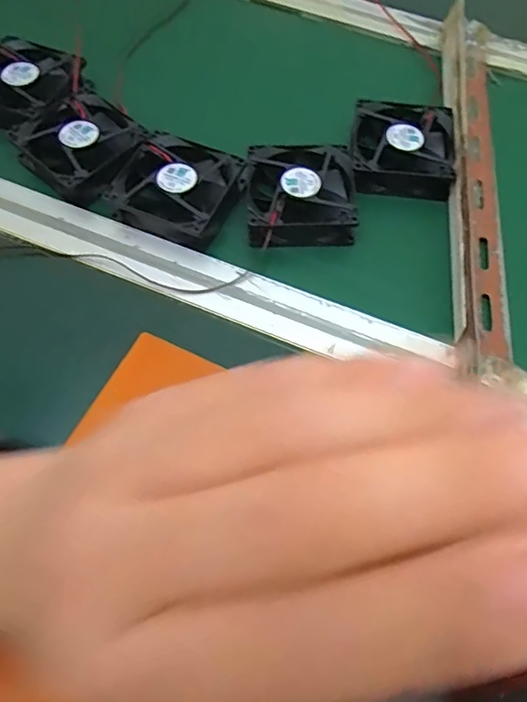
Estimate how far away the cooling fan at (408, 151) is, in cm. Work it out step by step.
Endpoints: (348, 150), (454, 150)
Real size ≈ 8.5 cm
Apparent size = 454 − 348 = 106 px
Focal length ≈ 550 px
Distance from the camera = focal length × real size ÷ apparent size = 550 × 8.5 ÷ 106 = 44.1 cm
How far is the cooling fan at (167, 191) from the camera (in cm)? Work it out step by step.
Endpoints: (120, 171), (230, 212)
Real size ≈ 8.8 cm
Apparent size = √((230 − 120)² + (212 − 171)²) = 117 px
Distance from the camera = focal length × real size ÷ apparent size = 550 × 8.8 ÷ 117 = 41.4 cm
